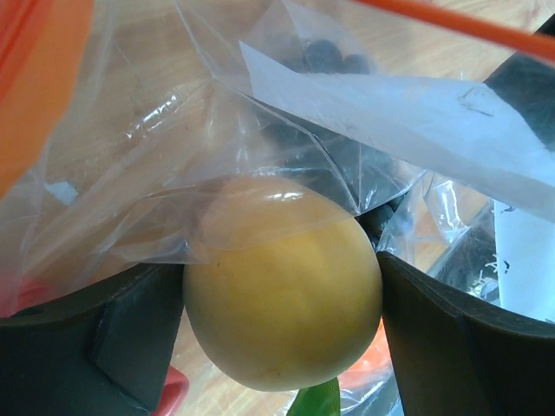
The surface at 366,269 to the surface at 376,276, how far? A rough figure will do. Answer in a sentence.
I get 1 cm.

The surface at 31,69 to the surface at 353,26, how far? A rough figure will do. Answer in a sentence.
I get 17 cm.

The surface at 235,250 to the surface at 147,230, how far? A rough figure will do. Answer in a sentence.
I get 6 cm.

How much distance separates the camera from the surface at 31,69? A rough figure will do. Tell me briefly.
About 11 cm.

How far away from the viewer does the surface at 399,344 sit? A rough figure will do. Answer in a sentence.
That's 11 cm.

